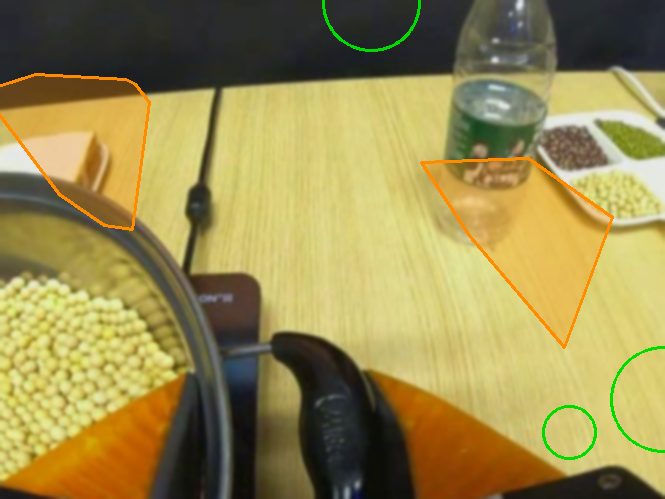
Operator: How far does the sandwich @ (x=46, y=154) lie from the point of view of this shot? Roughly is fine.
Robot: ~370 millimeters
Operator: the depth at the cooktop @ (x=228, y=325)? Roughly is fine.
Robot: ~274 millimeters
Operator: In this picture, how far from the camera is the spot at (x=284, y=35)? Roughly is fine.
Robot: ~547 millimeters
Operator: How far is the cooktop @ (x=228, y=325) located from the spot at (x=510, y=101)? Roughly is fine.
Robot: ~214 millimeters
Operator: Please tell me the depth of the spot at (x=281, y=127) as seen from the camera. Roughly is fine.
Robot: ~468 millimeters
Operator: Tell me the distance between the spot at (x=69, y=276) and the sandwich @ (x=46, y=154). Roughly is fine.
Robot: ~217 millimeters
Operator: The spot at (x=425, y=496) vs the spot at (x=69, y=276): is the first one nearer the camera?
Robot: Yep
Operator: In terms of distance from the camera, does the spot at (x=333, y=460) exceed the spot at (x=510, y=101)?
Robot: Nope
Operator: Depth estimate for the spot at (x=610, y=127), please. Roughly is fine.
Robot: ~419 millimeters
